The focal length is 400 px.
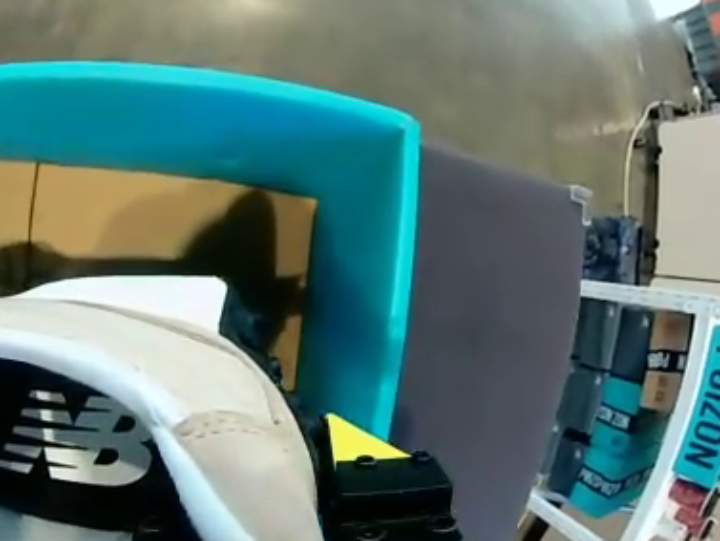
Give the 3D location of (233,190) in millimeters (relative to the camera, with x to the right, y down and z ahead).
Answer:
(-87, -57, 269)

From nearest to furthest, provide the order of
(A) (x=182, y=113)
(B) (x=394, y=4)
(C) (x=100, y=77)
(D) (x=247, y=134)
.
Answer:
(C) (x=100, y=77), (A) (x=182, y=113), (D) (x=247, y=134), (B) (x=394, y=4)

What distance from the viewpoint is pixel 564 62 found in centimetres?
151.9

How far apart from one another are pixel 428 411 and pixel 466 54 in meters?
1.355

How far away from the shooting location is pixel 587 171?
1561 mm

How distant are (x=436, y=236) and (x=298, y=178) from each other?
143mm

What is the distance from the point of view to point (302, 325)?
0.962ft

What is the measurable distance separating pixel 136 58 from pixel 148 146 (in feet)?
3.235

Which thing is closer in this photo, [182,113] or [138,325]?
[138,325]

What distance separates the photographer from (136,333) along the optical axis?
0.077 metres

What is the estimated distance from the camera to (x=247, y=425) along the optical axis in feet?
0.232

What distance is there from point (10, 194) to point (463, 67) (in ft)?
4.653

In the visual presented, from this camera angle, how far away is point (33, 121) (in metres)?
0.145

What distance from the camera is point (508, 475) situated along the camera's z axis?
40.3 centimetres

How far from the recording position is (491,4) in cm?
135.1

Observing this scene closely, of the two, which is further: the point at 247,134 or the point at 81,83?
the point at 247,134

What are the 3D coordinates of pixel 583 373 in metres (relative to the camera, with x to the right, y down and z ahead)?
(0.759, 0.337, 1.170)
